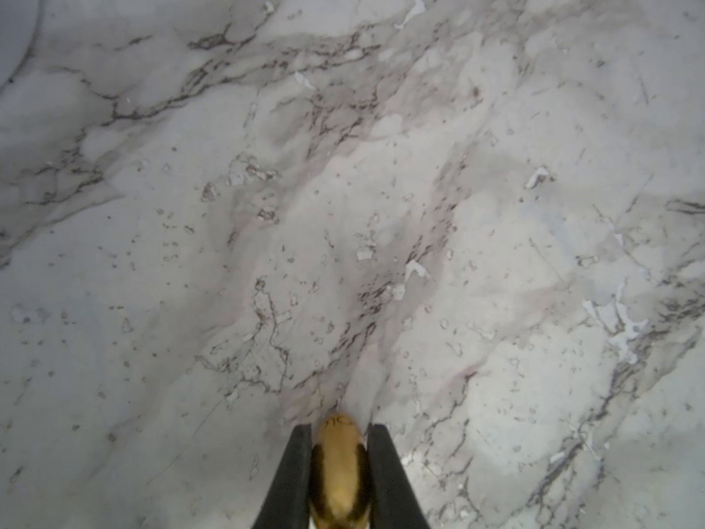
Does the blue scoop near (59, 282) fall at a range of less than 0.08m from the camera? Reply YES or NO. no blue scoop visible
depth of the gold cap 0.076m
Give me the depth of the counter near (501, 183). 0.120m
